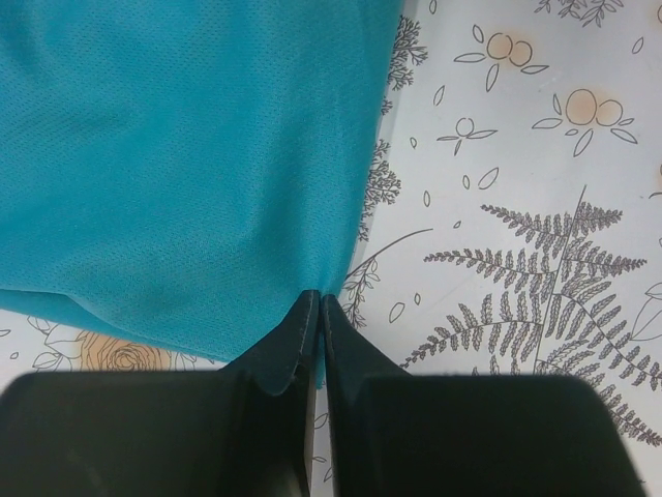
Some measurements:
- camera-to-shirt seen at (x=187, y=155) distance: 14 centimeters
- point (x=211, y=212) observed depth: 14 centimeters
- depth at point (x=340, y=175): 14 centimeters
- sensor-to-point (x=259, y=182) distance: 14 centimeters
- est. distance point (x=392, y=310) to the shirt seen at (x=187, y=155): 9 centimeters
